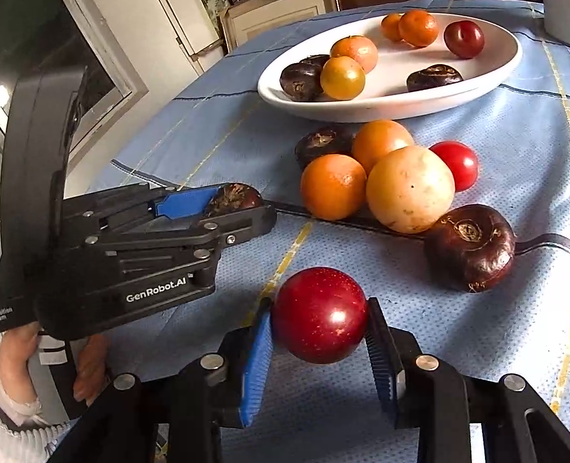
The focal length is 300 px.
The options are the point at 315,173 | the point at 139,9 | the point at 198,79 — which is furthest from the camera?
the point at 139,9

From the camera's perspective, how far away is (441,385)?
0.061m

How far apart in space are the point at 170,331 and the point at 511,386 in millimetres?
178

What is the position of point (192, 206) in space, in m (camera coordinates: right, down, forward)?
(-0.064, -0.017, 0.201)

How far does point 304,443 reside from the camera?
10.2 centimetres

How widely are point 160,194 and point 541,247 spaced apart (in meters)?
0.225

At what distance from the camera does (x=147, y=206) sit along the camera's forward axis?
187 mm

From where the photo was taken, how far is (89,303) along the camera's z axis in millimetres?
92

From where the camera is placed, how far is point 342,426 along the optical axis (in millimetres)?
101

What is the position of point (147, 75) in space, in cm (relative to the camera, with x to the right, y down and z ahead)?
(-66.2, -71.4, 115.2)

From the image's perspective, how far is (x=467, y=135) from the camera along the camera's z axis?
0.166 meters

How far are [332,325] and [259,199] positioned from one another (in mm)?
103

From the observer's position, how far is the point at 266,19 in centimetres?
112.8

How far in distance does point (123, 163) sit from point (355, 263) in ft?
1.378

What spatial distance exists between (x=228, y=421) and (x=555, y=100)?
0.290 m

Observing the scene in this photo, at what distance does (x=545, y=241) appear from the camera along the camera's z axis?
3.98 inches

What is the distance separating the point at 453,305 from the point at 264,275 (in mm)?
102

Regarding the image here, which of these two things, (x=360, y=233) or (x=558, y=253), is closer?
(x=558, y=253)

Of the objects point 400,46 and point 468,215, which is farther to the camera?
point 400,46

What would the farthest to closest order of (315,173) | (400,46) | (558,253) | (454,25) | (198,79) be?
(198,79) > (400,46) > (454,25) > (315,173) > (558,253)

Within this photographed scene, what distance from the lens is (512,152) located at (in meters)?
0.142

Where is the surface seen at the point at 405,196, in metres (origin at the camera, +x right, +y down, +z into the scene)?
(0.051, -0.015, 0.119)
